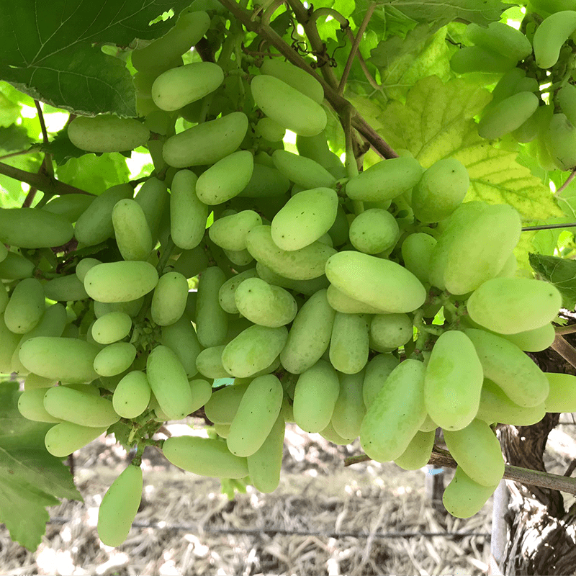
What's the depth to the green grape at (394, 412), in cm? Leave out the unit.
25.3
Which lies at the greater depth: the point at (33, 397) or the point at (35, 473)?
point at (35, 473)
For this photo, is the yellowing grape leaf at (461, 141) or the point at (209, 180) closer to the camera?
point at (209, 180)
